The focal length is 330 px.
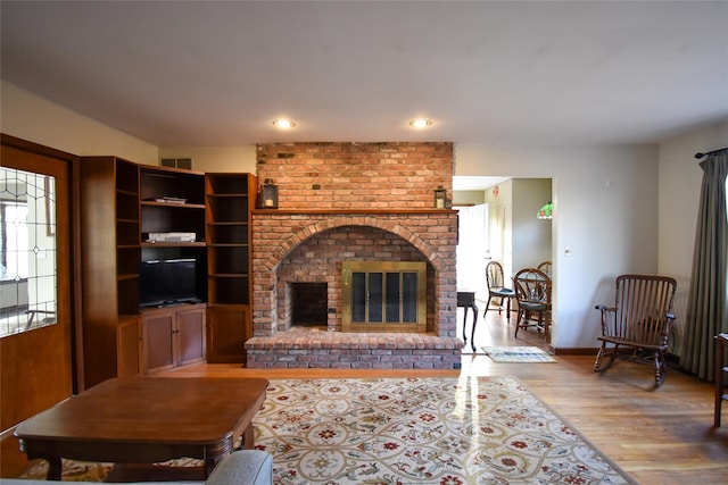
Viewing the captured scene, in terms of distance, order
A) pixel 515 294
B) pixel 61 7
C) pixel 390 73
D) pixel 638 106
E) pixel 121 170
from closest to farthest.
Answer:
pixel 61 7, pixel 390 73, pixel 638 106, pixel 121 170, pixel 515 294

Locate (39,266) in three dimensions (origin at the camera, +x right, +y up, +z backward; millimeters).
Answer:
(-2436, -179, -2459)

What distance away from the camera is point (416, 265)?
3.80 metres

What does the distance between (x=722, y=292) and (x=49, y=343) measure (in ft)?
18.6

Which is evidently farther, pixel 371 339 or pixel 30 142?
pixel 371 339

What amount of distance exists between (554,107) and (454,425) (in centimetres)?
256

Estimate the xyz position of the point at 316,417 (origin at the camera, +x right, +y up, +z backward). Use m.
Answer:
(-0.35, -1.30, -2.43)

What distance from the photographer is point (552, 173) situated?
3760 millimetres

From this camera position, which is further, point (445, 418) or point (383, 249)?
point (383, 249)

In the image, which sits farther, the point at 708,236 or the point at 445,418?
the point at 708,236

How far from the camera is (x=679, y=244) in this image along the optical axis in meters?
3.47

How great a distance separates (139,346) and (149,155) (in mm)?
2093

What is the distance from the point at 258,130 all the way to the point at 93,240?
1728 millimetres

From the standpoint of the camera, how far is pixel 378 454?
6.58 ft

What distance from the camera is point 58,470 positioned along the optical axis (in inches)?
62.4

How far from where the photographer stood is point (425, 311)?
3799 mm

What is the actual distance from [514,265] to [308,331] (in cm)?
378

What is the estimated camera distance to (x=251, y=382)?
2.06m

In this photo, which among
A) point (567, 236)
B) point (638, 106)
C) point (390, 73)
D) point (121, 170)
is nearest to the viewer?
point (390, 73)

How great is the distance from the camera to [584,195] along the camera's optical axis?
3.75m

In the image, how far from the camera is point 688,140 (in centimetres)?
333

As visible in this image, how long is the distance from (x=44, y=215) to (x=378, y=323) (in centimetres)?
313

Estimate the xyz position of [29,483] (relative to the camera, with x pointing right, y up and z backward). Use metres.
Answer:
(-1.05, -0.76, -1.03)
